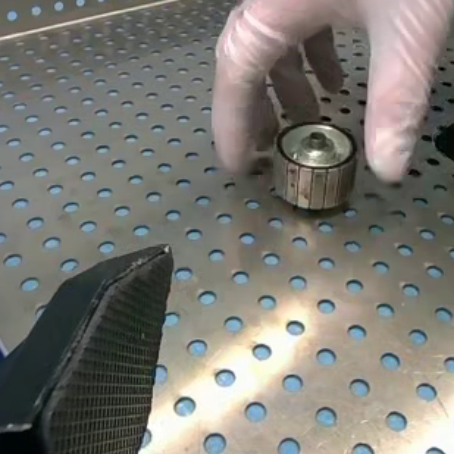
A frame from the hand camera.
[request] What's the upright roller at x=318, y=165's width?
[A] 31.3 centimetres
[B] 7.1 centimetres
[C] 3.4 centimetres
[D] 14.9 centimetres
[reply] [C]
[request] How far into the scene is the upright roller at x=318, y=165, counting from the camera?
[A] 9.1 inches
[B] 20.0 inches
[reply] [A]
